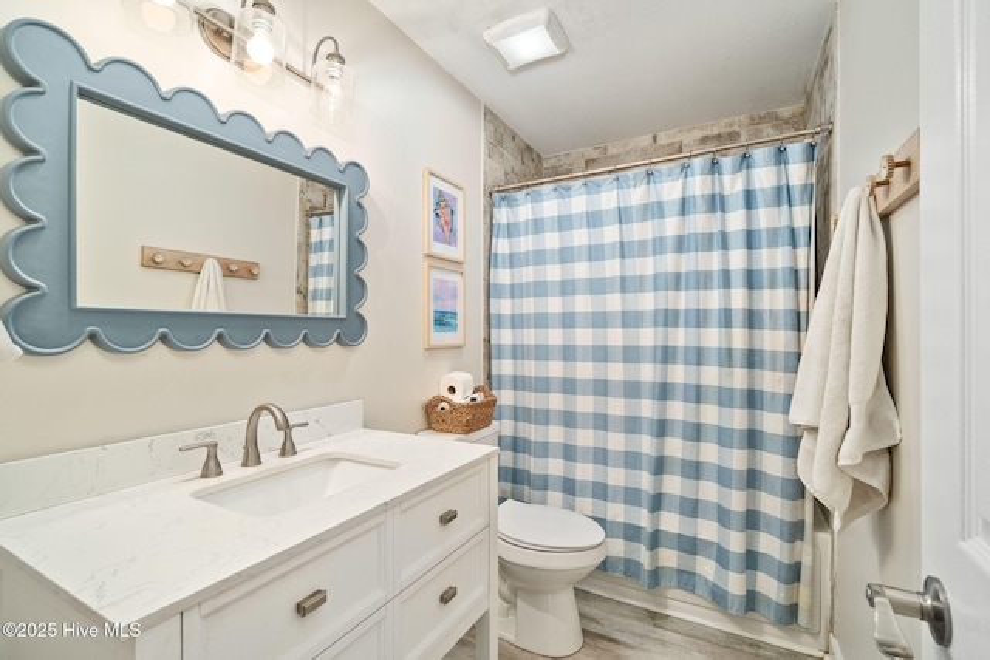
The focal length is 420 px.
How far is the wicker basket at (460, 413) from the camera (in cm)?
183.3
